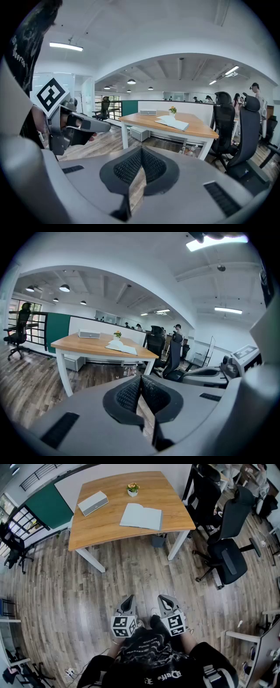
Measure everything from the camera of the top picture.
Nearer to camera: the notebook near (172, 123), or point (177, 60)? The notebook near (172, 123).
How far is point (164, 88) from me, looking through this camera? 18.8 feet.
Any idea how far the notebook near (172, 123) is from point (148, 125)? 0.8 feet.
Point (169, 81) vs point (181, 62), which is nearer the lens? Point (181, 62).
What distance is point (148, 125) from the camera at? 2.0 feet.
Which is the more distant of point (166, 84) and point (195, 107)? Point (166, 84).
Distance from point (169, 81) to point (195, 107)? 17.5 feet.
